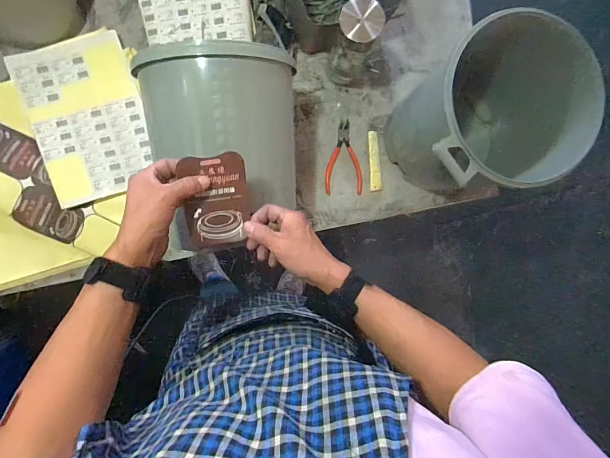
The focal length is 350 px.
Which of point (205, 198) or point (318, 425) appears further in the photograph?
point (205, 198)

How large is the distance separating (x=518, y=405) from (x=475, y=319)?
54.8 cm

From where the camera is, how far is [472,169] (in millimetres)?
465

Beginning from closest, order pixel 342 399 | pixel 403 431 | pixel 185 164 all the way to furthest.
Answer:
pixel 403 431 < pixel 342 399 < pixel 185 164

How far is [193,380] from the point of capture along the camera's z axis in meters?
0.33

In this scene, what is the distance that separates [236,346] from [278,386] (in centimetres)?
12.7

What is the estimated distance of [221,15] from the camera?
0.63 m

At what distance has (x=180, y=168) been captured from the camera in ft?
1.24

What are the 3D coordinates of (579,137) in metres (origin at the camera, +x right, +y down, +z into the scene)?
(0.397, -0.132, 0.506)

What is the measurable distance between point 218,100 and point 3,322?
0.59 metres

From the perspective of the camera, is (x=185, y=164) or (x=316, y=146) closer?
(x=185, y=164)

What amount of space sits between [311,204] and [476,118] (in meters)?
0.38

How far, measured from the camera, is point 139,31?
0.64 m

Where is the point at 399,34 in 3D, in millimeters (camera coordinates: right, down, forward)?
(193, -395, 714)

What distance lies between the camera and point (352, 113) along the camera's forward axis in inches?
27.60

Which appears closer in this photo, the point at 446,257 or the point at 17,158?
the point at 17,158

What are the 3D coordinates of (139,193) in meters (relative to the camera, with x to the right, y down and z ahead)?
(-0.165, -0.035, 0.352)

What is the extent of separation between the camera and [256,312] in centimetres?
51.6

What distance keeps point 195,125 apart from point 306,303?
0.39m

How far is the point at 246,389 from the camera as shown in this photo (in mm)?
287

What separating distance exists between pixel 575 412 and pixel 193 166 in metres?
0.66

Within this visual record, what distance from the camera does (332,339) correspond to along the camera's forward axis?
440 mm

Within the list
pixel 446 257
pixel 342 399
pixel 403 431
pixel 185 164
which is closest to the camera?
pixel 403 431
